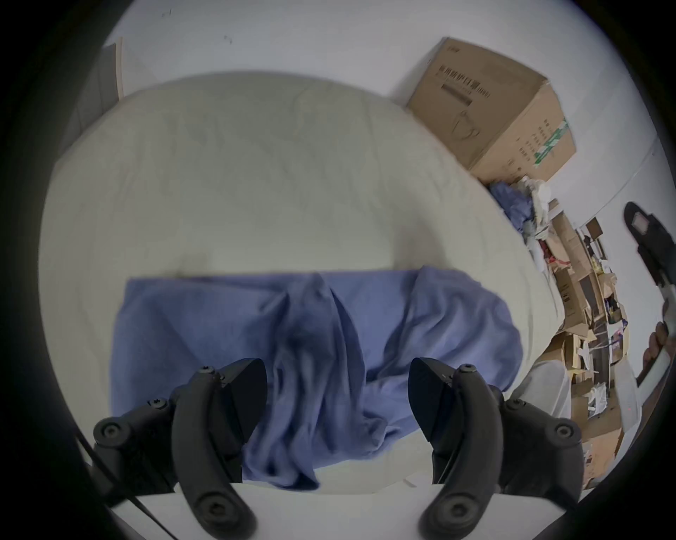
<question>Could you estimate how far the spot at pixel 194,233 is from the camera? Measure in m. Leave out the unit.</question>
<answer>0.169</answer>
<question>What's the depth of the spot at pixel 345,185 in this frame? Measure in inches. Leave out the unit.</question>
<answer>10.5</answer>
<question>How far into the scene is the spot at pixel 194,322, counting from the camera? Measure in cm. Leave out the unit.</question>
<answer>13.0</answer>
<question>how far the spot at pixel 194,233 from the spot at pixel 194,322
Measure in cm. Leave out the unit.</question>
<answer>9.4</answer>
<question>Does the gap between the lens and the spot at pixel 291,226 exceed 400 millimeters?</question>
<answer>no</answer>
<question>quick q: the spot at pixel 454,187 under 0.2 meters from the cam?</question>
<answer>no</answer>
